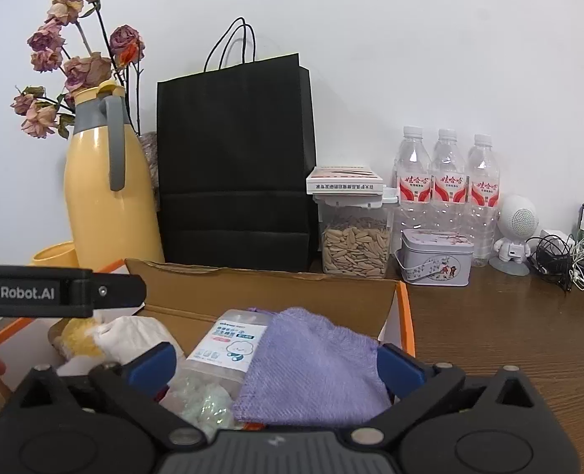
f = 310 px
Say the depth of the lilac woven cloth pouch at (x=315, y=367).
About 19.6 centimeters.
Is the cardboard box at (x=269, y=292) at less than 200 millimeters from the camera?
No
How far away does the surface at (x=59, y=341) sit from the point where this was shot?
About 22.5 centimeters from the camera.
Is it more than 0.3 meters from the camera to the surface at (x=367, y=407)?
No
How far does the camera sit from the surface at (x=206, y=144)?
The camera is 45.9 centimeters from the surface at (x=206, y=144).
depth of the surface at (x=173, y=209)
Roughly 49.5 centimeters from the viewpoint.
